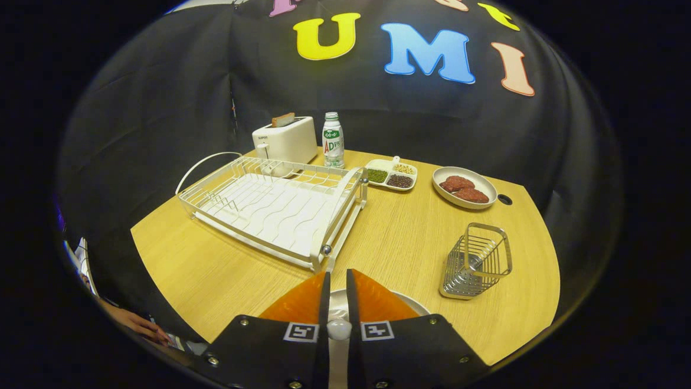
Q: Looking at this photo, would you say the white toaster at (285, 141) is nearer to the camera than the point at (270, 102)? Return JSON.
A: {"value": true}
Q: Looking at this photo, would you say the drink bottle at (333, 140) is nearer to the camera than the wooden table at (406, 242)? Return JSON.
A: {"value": false}
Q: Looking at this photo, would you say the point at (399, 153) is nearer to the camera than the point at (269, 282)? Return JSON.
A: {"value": false}
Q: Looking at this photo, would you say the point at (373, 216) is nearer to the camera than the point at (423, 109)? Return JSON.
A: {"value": true}
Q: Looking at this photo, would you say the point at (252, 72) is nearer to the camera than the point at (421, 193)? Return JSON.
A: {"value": false}
